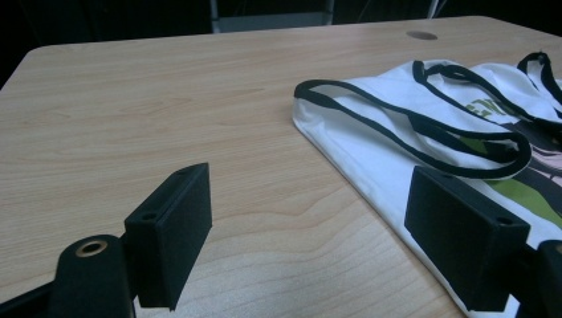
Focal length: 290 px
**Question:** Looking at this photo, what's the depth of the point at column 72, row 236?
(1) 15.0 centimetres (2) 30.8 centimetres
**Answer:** (1)

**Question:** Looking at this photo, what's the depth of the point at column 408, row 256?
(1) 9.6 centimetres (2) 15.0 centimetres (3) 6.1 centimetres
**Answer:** (2)

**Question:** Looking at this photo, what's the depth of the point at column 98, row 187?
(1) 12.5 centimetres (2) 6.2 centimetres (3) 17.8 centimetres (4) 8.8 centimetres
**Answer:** (3)

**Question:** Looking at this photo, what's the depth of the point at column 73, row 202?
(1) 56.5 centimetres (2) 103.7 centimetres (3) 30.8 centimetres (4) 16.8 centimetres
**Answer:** (4)

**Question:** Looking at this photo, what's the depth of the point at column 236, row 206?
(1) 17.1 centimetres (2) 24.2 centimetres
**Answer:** (1)

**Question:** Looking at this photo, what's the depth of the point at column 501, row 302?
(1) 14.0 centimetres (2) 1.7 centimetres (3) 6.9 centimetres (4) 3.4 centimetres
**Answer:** (3)

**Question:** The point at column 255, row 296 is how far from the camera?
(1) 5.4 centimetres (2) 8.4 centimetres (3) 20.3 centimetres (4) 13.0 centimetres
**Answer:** (4)

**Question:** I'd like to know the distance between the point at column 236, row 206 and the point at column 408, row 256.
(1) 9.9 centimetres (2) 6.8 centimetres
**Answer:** (1)

